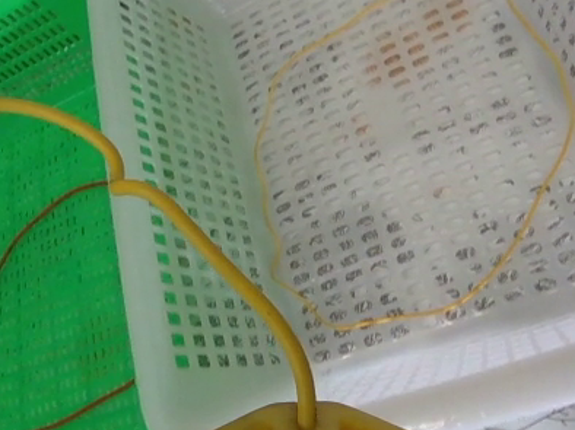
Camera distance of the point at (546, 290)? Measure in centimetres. 28.8
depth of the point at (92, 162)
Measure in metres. 0.442
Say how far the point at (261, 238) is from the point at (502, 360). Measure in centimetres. 17.7
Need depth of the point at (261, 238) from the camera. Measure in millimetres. 354
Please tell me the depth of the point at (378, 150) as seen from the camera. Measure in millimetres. 346
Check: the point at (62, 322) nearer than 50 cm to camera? Yes
